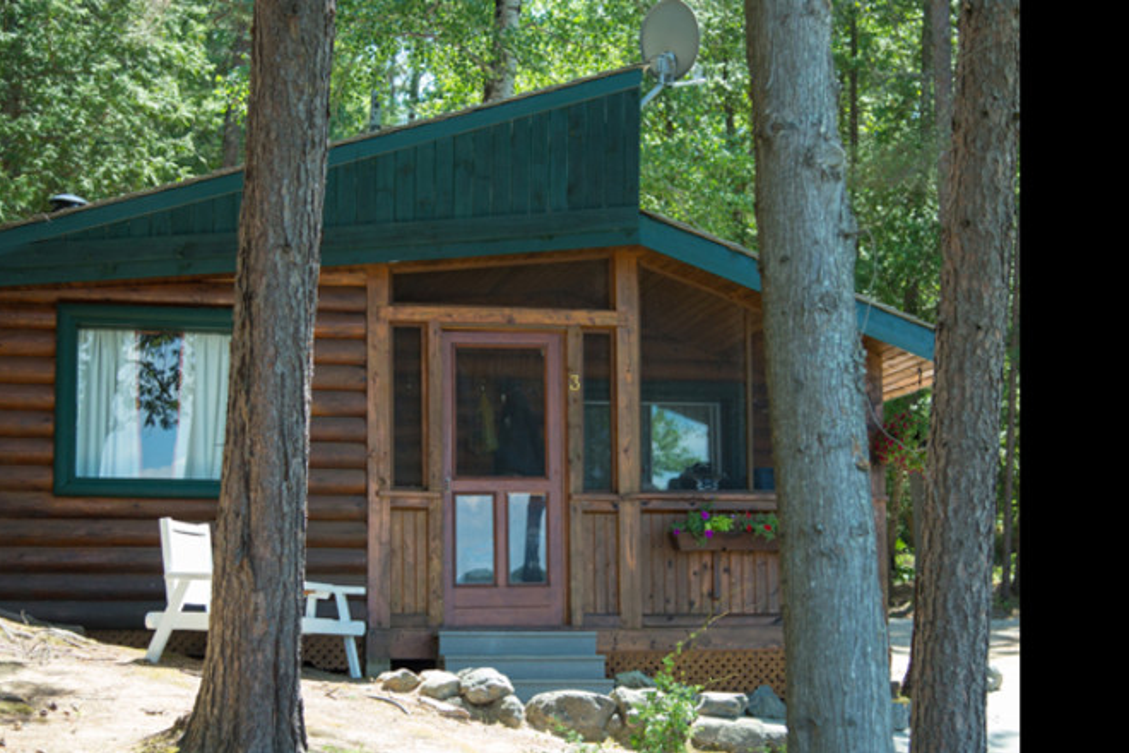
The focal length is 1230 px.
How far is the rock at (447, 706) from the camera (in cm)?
786.1
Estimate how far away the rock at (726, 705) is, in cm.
876.6
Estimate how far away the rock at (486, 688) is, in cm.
811.7
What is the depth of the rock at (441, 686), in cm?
822.7
